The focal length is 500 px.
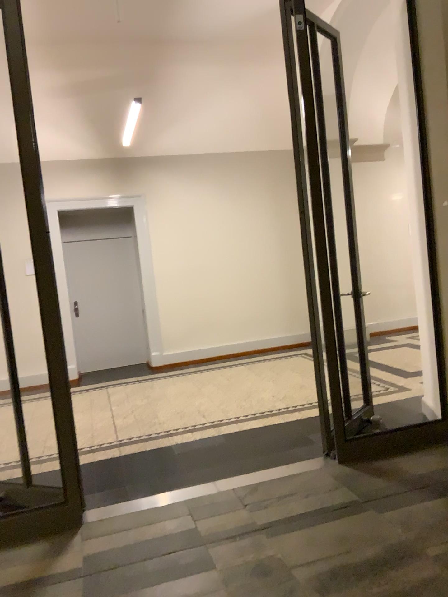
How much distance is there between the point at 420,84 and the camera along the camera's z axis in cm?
342

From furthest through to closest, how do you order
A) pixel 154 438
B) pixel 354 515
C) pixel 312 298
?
1. pixel 154 438
2. pixel 312 298
3. pixel 354 515

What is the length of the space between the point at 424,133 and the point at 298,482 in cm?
250

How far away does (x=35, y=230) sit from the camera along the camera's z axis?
2.80 meters

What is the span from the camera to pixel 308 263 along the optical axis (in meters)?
3.34

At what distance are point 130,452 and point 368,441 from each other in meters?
1.77

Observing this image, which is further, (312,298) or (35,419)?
(35,419)

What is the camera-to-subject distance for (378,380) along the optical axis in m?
4.67

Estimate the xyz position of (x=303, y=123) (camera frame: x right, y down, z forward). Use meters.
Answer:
(0.52, -1.08, 3.20)

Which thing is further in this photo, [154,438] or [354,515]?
[154,438]

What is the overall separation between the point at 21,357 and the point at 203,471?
1426mm

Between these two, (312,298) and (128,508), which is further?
(312,298)

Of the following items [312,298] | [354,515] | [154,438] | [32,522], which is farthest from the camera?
[154,438]

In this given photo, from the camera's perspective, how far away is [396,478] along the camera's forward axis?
2.98 meters

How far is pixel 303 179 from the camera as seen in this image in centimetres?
332

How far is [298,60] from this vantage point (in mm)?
3176

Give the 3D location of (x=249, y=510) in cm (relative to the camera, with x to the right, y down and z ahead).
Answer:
(15, 123, 280)

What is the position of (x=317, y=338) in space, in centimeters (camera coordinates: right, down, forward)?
(64, 31, 337)

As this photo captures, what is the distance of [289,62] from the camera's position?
316 centimetres

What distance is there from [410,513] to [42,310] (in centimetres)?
226

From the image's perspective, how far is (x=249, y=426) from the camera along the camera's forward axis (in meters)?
4.18

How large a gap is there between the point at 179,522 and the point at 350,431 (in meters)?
1.36

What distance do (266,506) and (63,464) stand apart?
1206 millimetres
